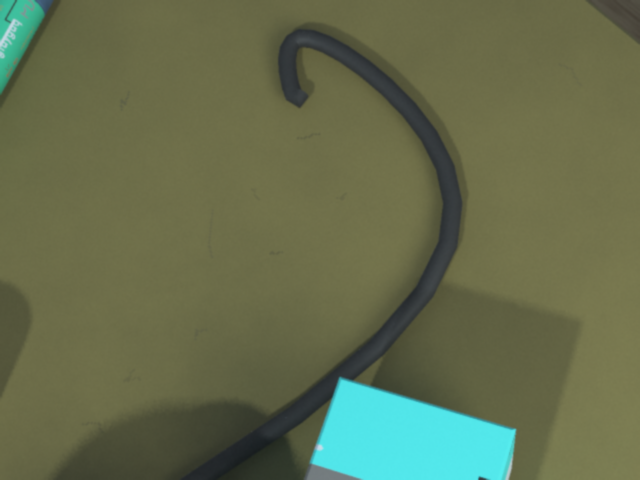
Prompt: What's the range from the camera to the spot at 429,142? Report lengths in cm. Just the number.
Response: 43.6

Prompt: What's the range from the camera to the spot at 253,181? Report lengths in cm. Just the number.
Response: 44.3

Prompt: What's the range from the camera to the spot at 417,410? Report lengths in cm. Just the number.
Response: 36.0

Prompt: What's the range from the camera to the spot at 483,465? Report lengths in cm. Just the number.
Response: 35.2

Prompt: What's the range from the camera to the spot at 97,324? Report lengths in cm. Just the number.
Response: 42.7

